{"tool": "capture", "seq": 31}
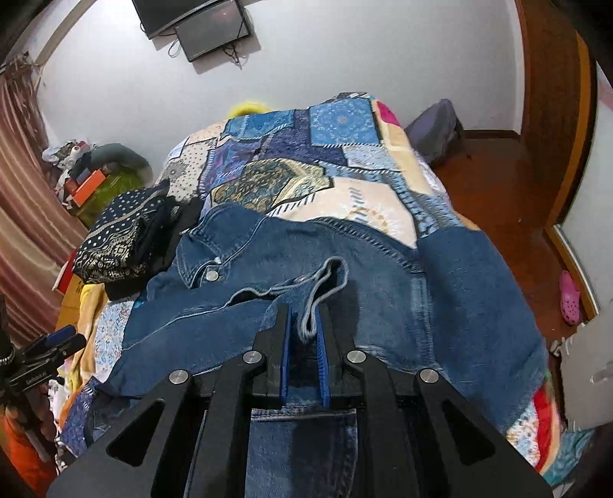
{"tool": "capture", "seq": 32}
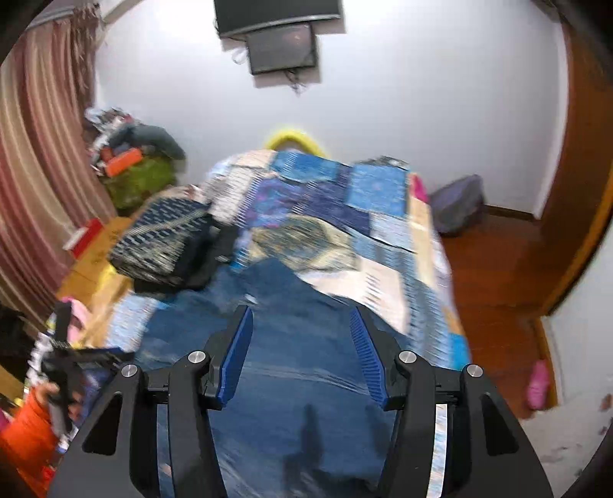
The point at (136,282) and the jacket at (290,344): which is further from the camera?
point at (136,282)
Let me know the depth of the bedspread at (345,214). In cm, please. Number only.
65.5
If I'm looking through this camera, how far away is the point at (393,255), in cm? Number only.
55.8
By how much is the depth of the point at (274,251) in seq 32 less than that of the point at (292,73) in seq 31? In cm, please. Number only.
60.5
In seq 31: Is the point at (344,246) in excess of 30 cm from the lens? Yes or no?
No
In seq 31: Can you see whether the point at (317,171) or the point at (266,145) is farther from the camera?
point at (266,145)
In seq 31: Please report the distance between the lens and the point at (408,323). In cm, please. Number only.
17.7
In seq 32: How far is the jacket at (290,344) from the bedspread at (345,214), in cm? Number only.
44.1
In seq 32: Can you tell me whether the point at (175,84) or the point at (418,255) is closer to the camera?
point at (418,255)
